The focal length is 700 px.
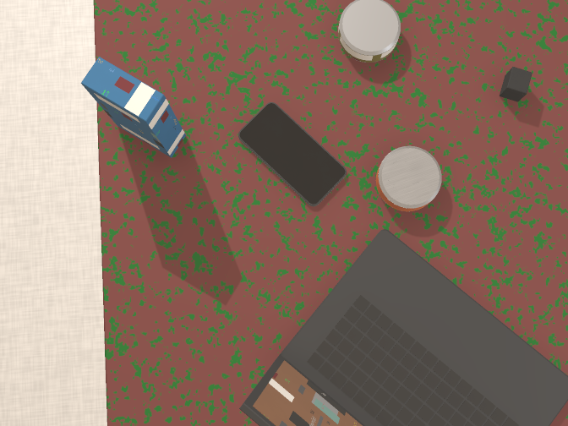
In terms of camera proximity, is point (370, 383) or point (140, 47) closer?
point (370, 383)

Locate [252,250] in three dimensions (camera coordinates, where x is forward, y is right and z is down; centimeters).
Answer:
(94.1, -4.2, 5.0)

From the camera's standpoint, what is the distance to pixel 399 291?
36.17 inches

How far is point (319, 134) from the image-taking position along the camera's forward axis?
38.02 inches

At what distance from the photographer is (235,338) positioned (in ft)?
3.027

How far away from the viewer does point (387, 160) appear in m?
0.923

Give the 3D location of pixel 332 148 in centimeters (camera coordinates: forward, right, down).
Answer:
(96.3, 6.7, -8.9)

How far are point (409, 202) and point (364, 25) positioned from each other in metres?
0.252

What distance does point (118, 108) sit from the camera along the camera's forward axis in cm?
81.7

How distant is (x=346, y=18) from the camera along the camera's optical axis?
956mm

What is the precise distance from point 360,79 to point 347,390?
423 millimetres

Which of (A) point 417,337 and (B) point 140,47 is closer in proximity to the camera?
(A) point 417,337

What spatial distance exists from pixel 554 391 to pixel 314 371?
31.4 cm

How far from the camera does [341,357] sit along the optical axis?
905 mm

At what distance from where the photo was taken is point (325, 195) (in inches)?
37.20

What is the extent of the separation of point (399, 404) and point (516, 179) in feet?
1.133

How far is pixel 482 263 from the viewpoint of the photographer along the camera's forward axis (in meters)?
0.936

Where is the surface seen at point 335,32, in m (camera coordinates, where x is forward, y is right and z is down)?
(0.990, 0.074, -0.256)

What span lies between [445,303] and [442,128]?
9.57 inches

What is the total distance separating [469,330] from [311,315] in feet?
0.686
